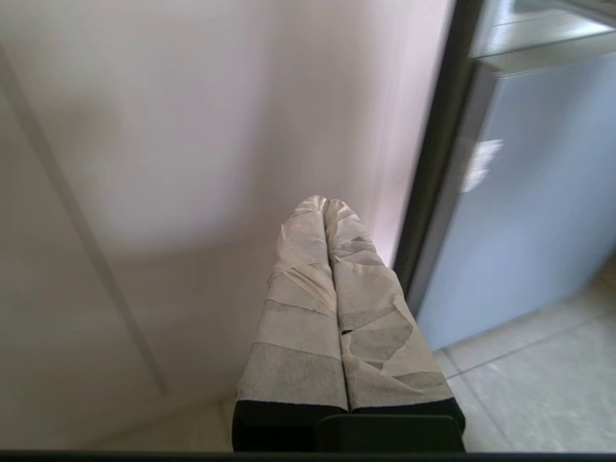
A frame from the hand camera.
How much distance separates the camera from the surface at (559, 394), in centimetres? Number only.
104.6
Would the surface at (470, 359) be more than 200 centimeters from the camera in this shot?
no
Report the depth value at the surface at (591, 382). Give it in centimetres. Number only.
106.7
